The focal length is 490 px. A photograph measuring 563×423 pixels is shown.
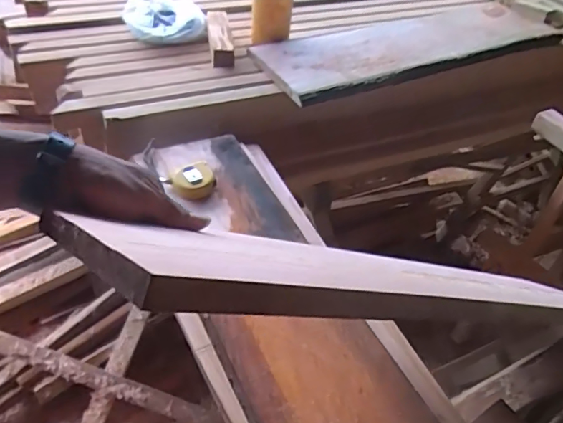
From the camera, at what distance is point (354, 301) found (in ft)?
1.10

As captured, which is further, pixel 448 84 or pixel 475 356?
pixel 475 356

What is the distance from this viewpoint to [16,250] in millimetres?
1572

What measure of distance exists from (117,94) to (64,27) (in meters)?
0.34

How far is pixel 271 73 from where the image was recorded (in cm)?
106.4

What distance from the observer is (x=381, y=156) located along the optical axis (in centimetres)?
112.2

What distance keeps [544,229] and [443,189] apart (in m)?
0.57

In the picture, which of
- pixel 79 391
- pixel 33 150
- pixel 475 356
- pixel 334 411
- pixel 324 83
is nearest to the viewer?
pixel 33 150

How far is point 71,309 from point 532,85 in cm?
147.6

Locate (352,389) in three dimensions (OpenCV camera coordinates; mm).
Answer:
(86, 218, 603)

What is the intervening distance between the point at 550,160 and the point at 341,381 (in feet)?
5.37

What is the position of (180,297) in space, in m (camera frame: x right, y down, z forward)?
(-0.051, 0.044, 0.252)

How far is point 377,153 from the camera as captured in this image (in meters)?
1.12

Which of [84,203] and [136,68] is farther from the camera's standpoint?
[136,68]

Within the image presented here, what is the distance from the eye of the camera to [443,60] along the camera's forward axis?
3.833 feet

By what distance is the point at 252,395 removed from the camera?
1.933 feet

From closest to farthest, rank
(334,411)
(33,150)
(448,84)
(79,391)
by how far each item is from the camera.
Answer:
1. (33,150)
2. (334,411)
3. (448,84)
4. (79,391)

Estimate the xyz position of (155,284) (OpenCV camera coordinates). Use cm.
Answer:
(-6.2, 3.6, 24.4)

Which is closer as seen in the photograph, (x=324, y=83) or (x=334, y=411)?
(x=334, y=411)

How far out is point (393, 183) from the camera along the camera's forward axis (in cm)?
168.8

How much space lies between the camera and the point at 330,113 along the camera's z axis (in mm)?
1098

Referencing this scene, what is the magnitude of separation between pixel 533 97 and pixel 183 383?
4.205 ft

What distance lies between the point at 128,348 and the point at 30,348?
25.9 cm
